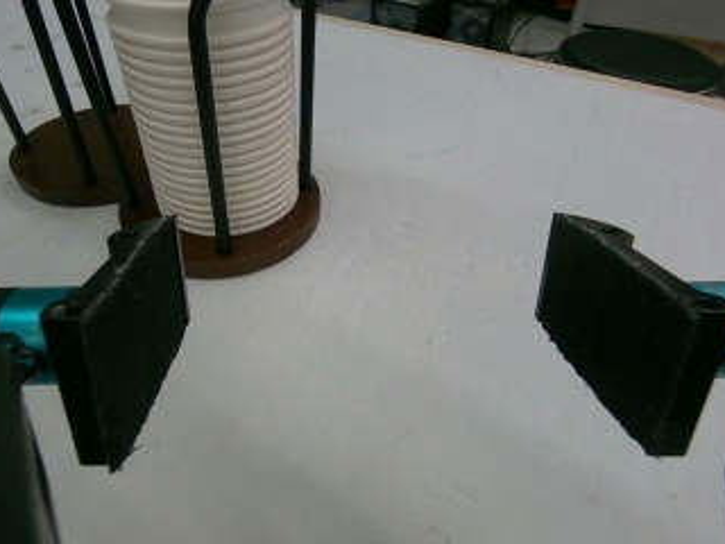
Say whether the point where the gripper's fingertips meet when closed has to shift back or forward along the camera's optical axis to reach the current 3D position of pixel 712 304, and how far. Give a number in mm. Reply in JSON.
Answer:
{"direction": "back", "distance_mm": 37}

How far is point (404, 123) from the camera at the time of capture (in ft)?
1.169

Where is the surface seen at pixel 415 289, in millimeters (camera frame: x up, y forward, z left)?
(-8, 237, -25)

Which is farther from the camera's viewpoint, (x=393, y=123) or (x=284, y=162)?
(x=393, y=123)

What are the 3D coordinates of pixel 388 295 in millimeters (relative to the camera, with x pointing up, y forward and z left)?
(-11, 232, -12)

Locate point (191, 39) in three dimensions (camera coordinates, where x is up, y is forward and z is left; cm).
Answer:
(8.0, 16.4, 5.9)

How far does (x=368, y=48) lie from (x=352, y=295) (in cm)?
32.1

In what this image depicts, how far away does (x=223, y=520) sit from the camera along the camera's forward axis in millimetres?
155

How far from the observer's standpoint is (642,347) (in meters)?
0.084

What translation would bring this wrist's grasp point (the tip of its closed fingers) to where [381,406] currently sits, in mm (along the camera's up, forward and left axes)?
(-45, 77, -7)

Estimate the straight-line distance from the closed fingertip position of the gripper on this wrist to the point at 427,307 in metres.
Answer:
0.120

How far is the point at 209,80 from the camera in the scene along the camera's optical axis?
0.573ft

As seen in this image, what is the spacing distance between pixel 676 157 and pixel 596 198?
85 mm

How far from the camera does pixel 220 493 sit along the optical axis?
161 millimetres

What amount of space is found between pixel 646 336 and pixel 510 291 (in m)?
0.159

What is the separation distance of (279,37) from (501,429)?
0.580ft

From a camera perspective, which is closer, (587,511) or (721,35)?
(587,511)

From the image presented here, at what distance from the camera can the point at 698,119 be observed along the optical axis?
38.2 cm

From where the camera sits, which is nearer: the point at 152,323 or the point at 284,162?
the point at 152,323

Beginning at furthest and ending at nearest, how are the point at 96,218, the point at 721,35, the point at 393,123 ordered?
1. the point at 721,35
2. the point at 393,123
3. the point at 96,218

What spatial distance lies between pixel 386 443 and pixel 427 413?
0.067ft

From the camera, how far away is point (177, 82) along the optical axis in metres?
0.185

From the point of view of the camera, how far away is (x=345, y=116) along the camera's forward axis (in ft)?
1.181

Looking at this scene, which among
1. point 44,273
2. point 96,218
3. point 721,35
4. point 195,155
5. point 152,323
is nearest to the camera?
point 152,323

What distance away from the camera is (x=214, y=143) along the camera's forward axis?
7.52 inches

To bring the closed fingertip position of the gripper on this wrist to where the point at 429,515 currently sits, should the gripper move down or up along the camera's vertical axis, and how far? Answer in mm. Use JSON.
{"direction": "down", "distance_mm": 73}

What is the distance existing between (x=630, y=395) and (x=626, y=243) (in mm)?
28
